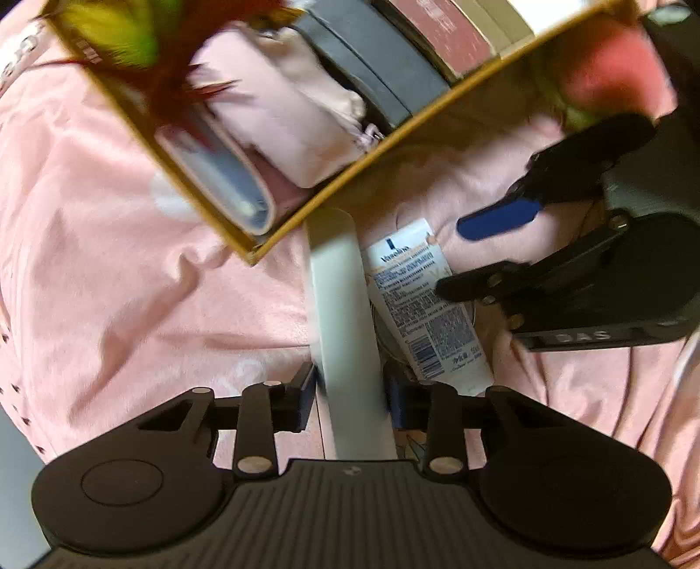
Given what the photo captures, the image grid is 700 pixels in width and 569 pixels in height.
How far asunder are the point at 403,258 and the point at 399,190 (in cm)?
3.9

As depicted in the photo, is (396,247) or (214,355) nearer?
(214,355)

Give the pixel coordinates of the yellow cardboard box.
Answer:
(388, 142)

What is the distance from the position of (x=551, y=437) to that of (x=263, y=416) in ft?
0.240

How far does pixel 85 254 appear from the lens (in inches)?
4.54

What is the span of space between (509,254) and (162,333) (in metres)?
0.180

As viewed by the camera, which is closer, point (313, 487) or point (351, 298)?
point (313, 487)

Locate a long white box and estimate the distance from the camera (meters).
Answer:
(345,315), 0.137 meters

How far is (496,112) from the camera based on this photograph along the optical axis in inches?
6.96

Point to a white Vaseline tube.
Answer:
(424,306)

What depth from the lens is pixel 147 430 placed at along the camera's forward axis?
0.062m

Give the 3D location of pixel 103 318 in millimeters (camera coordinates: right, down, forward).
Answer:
(-110, 11, 114)

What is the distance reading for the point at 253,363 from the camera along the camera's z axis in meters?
0.134

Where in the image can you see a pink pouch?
(285, 117)

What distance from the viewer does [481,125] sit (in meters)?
0.177

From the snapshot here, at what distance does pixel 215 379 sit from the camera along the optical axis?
0.127 m

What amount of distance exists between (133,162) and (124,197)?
0.85 inches

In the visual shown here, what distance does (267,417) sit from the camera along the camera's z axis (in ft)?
0.266

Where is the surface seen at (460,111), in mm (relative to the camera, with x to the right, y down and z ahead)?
(69, -116, 177)

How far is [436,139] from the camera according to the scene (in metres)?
0.175
